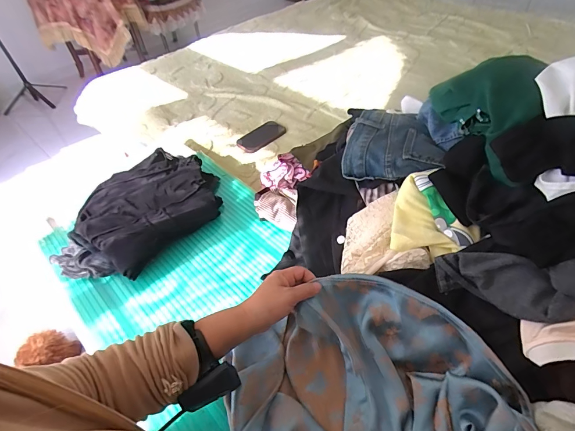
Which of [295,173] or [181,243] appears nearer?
[181,243]

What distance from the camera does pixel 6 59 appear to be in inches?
66.94

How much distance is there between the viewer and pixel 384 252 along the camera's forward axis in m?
0.541

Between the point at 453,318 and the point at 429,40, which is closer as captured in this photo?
the point at 453,318

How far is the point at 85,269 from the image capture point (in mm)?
620

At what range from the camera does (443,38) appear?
138.9cm

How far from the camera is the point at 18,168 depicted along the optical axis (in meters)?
1.603

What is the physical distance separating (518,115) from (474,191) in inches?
4.39

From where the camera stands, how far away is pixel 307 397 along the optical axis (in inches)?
18.75

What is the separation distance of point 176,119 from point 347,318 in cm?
83.3

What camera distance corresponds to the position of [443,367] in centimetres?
46.8

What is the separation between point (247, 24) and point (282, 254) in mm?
1383

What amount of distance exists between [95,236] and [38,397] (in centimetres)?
41.0

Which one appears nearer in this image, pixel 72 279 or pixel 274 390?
pixel 274 390

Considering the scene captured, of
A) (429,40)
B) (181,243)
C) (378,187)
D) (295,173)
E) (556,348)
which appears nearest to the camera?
(556,348)

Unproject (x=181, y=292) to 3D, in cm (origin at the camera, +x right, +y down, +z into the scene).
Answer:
(-19.2, 14.0, 61.6)

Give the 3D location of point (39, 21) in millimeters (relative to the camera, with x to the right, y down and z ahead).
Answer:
(-1082, -847, 1503)

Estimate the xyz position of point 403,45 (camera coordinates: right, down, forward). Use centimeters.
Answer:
(48.3, -70.7, 137.7)

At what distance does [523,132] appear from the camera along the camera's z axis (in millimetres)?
406

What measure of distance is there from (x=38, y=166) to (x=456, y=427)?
1.878m

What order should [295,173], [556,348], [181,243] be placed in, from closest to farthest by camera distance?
[556,348]
[181,243]
[295,173]

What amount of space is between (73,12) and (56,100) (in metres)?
0.526

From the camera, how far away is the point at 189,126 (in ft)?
3.341
